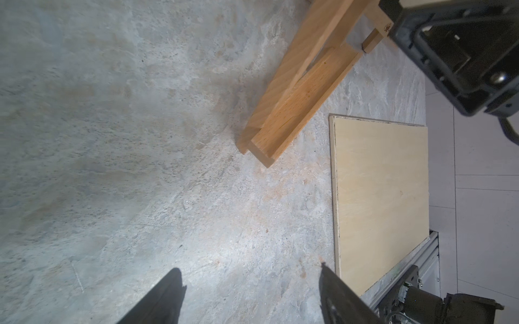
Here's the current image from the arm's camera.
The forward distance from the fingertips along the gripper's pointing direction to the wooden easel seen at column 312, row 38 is 0.084 metres.
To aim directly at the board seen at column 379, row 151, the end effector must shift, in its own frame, down.
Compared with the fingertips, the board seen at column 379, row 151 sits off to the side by 0.256 metres to the right.
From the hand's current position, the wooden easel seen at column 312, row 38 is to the right.
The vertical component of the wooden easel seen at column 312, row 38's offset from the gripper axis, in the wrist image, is 0.107 metres up.
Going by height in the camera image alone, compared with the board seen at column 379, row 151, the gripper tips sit lower.
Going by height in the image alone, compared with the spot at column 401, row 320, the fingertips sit higher.
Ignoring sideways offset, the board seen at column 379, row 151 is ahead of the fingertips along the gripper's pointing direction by 0.277 metres.
